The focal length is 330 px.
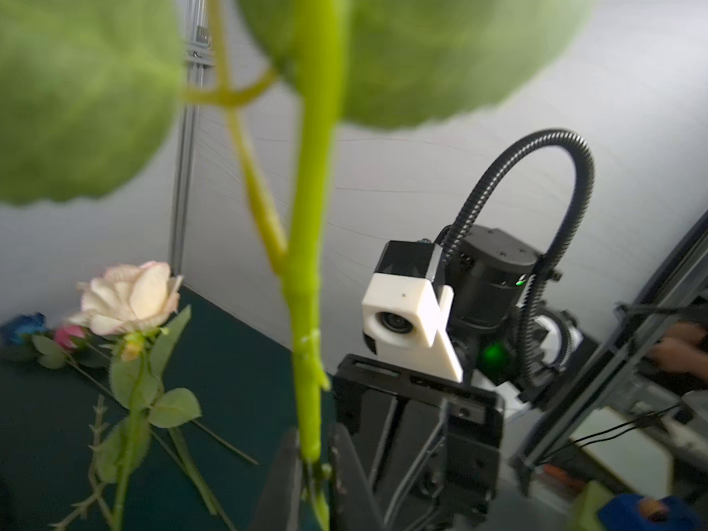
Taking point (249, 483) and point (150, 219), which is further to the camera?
point (150, 219)

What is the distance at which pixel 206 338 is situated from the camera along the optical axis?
0.789 meters

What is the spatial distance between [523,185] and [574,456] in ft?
1.861

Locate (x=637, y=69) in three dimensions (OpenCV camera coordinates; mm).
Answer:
(406, -267, 535)

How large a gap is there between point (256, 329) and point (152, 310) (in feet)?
2.109

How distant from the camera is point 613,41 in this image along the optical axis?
53.4cm

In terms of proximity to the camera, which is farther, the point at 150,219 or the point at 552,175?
the point at 150,219

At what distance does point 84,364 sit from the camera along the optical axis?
0.613 metres

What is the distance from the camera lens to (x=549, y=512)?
0.735 metres

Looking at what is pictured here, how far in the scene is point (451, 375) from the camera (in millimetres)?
208

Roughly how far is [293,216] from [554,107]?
65.4 centimetres

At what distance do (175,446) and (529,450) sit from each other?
2.333ft

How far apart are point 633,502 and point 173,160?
1.150m

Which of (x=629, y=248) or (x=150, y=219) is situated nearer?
(x=629, y=248)

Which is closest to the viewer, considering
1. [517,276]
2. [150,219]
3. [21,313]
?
[517,276]

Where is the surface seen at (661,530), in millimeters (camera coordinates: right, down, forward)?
(489, 400, 619)

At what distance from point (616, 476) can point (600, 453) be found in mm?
43

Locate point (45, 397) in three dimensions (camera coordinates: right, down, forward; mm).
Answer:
(-557, 223, 545)

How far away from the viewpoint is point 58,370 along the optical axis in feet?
1.936

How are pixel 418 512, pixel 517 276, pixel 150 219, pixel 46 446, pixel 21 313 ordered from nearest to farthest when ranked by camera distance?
pixel 418 512 < pixel 517 276 < pixel 46 446 < pixel 21 313 < pixel 150 219

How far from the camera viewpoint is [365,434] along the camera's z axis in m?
0.186

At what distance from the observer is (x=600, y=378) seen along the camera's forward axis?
2.181 feet

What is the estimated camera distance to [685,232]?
0.577m
